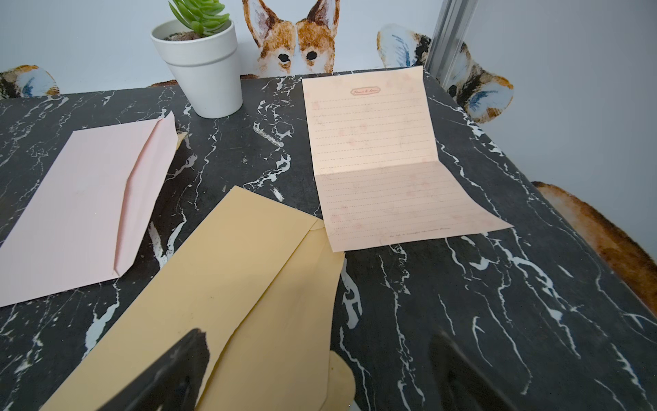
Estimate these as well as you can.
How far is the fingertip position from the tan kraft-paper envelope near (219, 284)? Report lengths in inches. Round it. 4
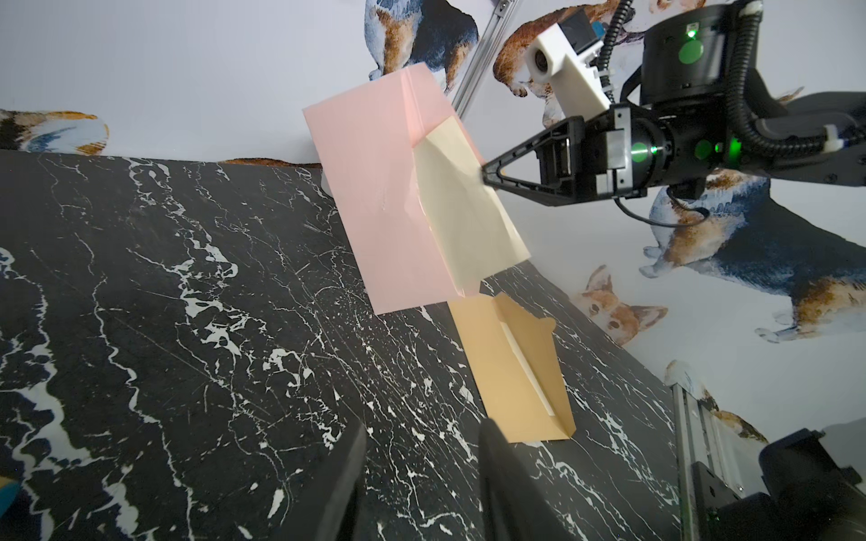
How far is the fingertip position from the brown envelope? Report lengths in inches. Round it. 13
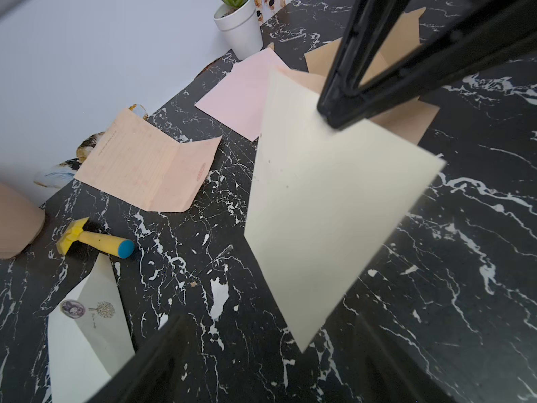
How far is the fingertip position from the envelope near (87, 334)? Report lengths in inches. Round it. 10
